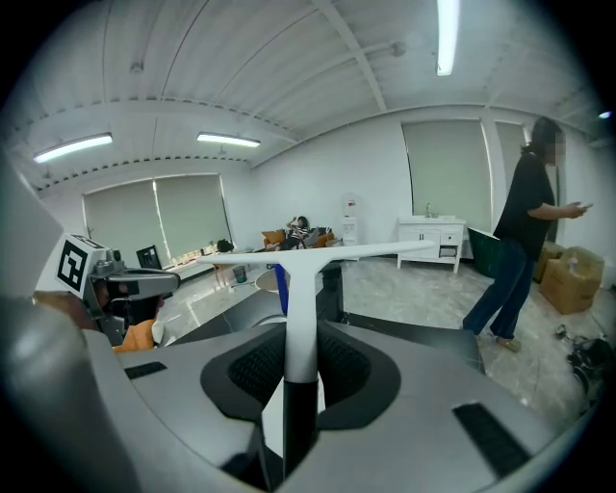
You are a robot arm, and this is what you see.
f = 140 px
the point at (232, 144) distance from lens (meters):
2.59
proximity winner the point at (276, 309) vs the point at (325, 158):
point at (276, 309)
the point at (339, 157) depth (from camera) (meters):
2.59
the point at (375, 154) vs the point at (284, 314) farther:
point at (375, 154)
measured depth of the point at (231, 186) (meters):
3.49
